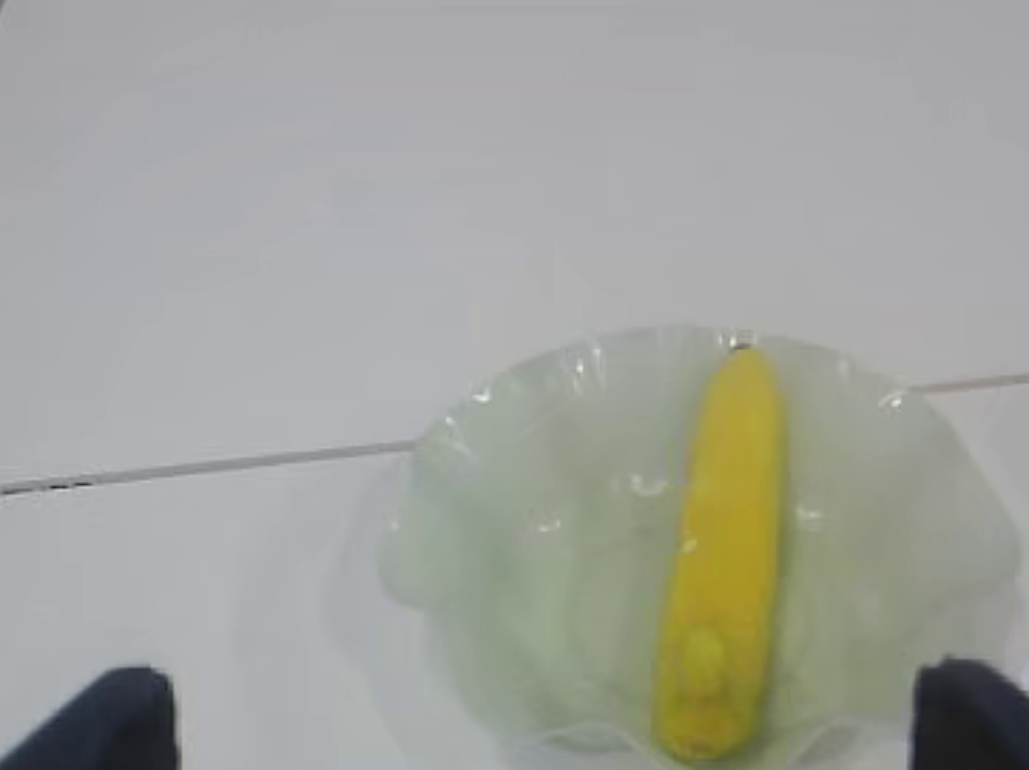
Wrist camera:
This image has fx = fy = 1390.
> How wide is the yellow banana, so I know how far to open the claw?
3.6 centimeters
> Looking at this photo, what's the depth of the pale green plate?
55.4 centimeters
